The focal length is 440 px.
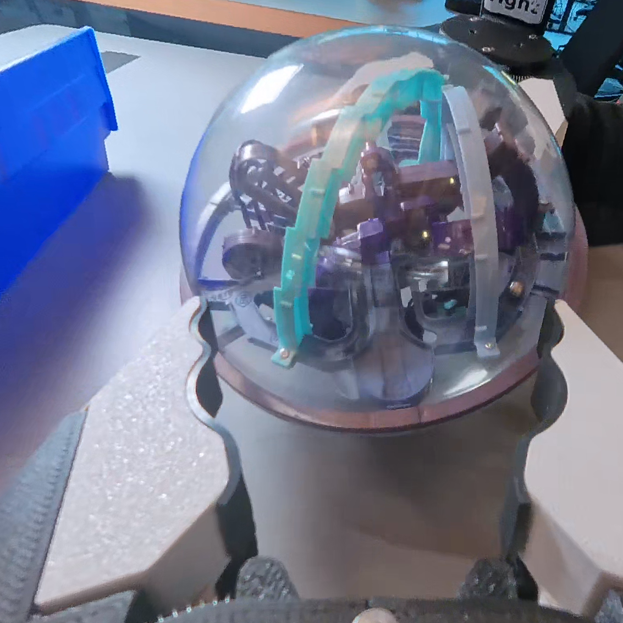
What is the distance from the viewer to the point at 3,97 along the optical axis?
0.262 m

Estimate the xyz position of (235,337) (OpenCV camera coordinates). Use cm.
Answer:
(-2.2, 0.9, 14.1)

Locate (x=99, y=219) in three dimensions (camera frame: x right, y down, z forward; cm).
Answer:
(-14.7, -6.4, 35.0)

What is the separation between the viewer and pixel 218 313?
14.4 centimetres

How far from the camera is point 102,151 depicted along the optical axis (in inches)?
15.38

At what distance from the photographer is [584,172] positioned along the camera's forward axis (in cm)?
34.8

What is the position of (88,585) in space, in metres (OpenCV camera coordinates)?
(-0.029, 0.037, 0.062)

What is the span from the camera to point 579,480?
0.065m

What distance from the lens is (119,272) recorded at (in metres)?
0.303

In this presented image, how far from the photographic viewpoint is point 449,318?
128 millimetres

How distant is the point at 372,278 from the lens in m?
0.130

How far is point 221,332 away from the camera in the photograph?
14.3cm
